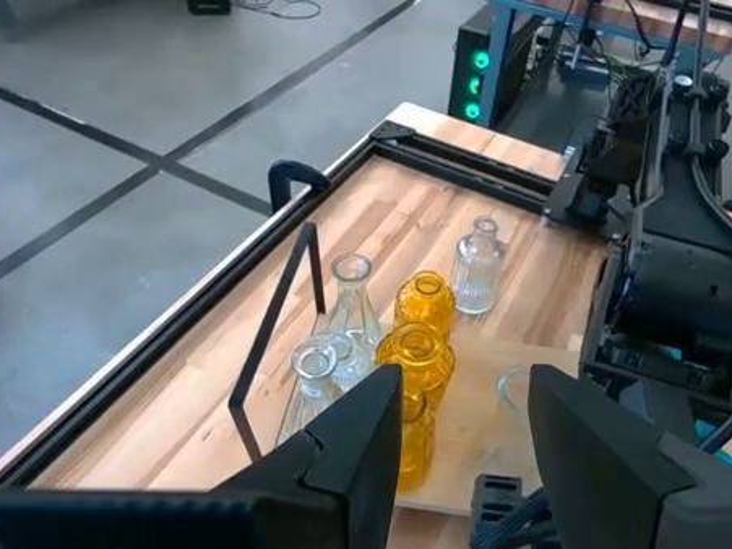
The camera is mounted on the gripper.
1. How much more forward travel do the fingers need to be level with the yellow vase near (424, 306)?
38.0 cm
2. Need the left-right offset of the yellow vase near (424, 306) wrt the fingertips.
1.3 cm left
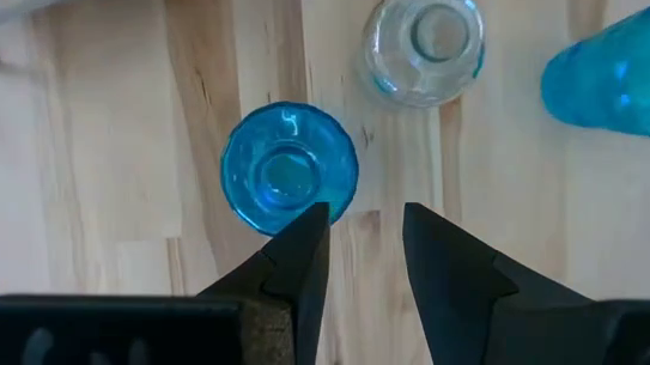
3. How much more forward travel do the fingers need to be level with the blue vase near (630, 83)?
9.6 cm
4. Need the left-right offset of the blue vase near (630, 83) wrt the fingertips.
13.6 cm right
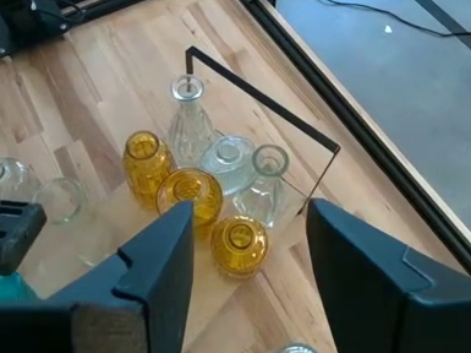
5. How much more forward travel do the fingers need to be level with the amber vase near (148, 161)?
29.8 cm
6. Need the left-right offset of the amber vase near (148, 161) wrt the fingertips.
8.2 cm left
